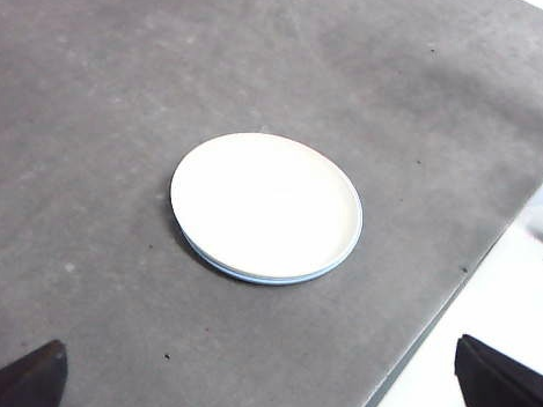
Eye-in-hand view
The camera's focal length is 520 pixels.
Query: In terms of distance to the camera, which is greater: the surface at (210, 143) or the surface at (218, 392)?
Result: The surface at (210, 143).
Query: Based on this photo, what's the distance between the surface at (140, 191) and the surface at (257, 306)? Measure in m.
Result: 0.193 m.
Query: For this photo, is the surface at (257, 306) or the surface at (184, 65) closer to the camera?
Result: The surface at (257, 306).
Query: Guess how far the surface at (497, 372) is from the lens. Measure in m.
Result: 0.101 m.
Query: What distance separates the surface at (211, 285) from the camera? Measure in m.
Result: 0.517 m.
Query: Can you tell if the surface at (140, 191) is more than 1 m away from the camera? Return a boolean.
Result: False
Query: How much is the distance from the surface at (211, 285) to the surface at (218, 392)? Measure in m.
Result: 0.109 m.
